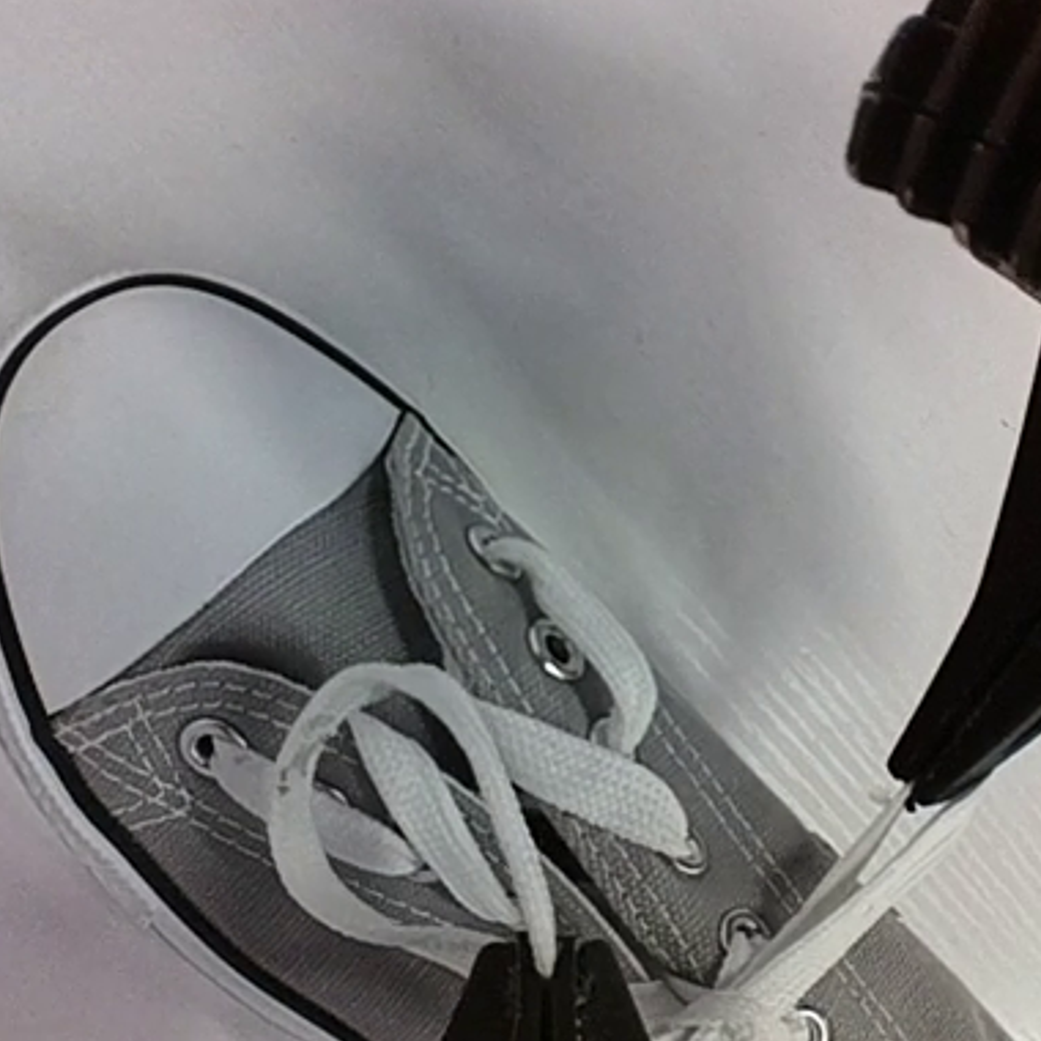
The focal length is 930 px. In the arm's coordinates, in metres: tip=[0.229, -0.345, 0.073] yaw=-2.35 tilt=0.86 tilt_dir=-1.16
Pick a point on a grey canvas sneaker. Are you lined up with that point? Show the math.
Grey canvas sneaker: at (319, 708)
Where the gripper would land if lowered vertically: (401, 908)
Offset right in the picture: about -0.024 m
Offset up in the picture: about 0.030 m
Picture right, in the arm's axes = (cos(yaw), sin(yaw)) = (cos(-2.35), sin(-2.35)) = (-0.703, -0.711)
Picture up, in the arm's axes = (-sin(yaw), cos(yaw)) = (0.711, -0.703)
Move = offset right * picture right + offset up * picture up = -0.024 * (-0.703, -0.711) + 0.030 * (0.711, -0.703) = (0.038, -0.004) m
Target = tip + move = (0.229, -0.345) + (0.038, -0.004) = (0.267, -0.349) m
Distance to move = sqrt(0.038^2 + (-0.004)^2) = 0.038 m
Lined up (within 0.02 m)? 0.038 >= 0.02, so no
